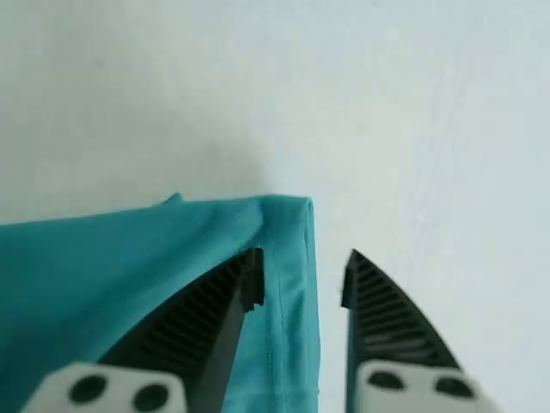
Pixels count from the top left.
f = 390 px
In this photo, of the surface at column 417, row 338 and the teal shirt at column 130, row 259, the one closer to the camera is the surface at column 417, row 338.
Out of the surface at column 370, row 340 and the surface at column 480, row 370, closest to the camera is the surface at column 370, row 340.
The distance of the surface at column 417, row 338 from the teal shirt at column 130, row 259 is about 6 inches.
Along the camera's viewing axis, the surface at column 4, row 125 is 8 inches out.
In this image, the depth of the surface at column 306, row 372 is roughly 8 inches.
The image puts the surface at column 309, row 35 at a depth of 8 inches.
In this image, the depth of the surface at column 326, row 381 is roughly 8 inches.
